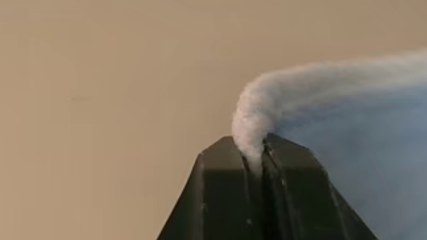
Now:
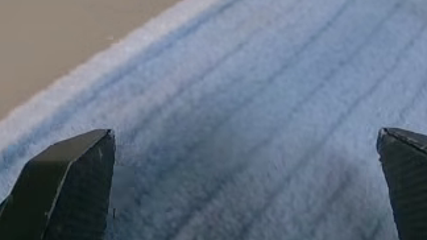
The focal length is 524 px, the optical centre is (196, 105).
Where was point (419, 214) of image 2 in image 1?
on the gripper
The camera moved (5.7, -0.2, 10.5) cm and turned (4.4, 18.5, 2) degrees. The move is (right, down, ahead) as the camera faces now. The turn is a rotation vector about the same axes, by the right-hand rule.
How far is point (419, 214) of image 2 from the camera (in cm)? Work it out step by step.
In image 1: it moves with the camera, so can't triangulate
Depth by eye ≈ 8.7 cm
